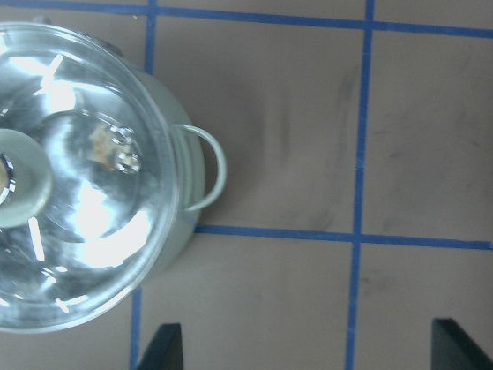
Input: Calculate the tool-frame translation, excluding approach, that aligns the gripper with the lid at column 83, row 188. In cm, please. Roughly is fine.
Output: left: 19, then up: 3
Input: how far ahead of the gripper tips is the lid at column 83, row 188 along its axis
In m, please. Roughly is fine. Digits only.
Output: 0.23
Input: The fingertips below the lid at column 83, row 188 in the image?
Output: yes
